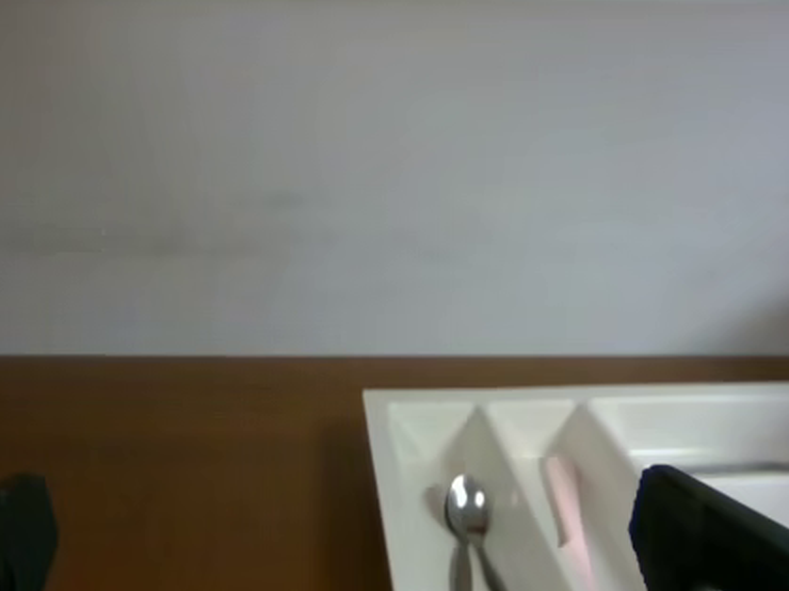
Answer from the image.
Q1. Robot self-check: advance 10 cm in gripper direction; still short of the metal spoon at pixel (466,507)?
A1. Yep.

Q2. Determine the left-right offset of the metal spoon at pixel (466,507) from the fingertips.
A2. Right 8.0 cm.

Q3. Self-check: in my camera frame, up or down to aim at the metal spoon at pixel (466,507)?
A3. Down.

